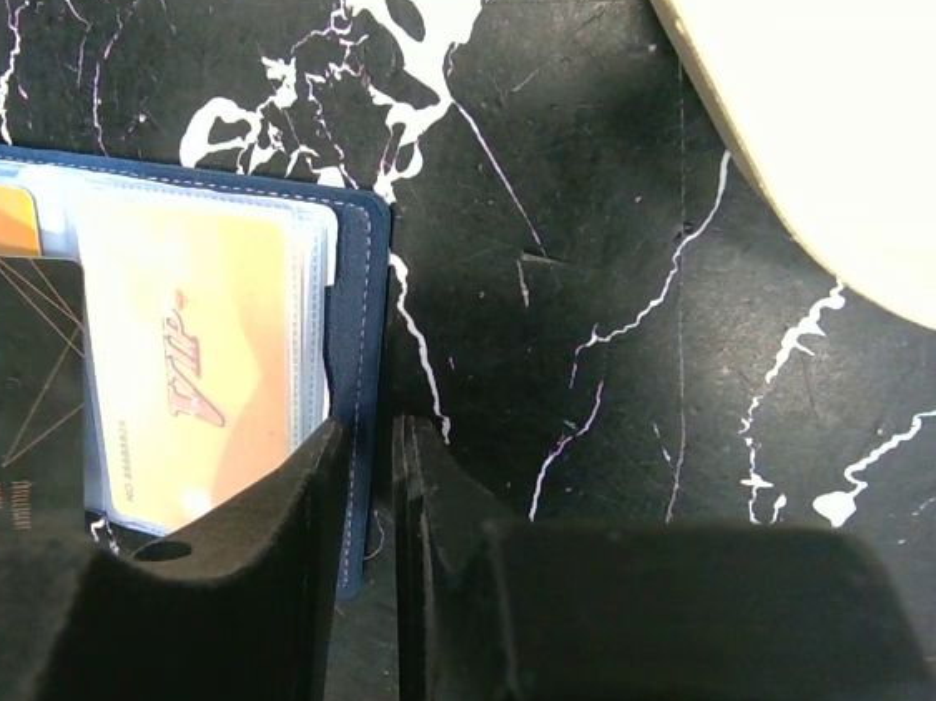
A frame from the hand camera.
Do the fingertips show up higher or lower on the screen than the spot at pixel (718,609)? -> Higher
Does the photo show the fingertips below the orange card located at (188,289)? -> Yes
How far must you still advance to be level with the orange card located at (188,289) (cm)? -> Roughly 2.3 cm
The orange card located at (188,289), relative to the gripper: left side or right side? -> Left
